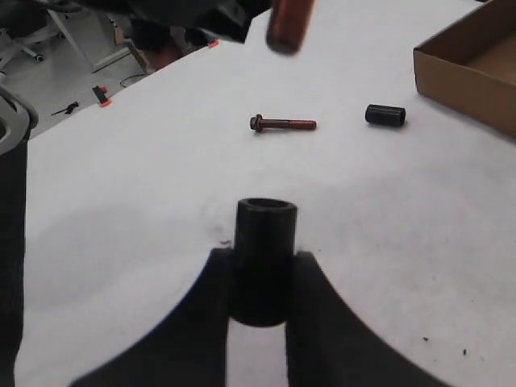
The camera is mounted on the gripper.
how long the matte black cylindrical sleeve is, in cm? Digits only.
3.5
Tell me the width of the matte black cylindrical sleeve in the real world. Give it in cm. Digits only.
1.6
how far away is the matte black cylindrical sleeve at (266, 243) from the cardboard box at (472, 60)
Give it in cm. Digits only.
37.3
What's the z-distance of the cardboard box from the camera, in cm? Digits only.
39.0
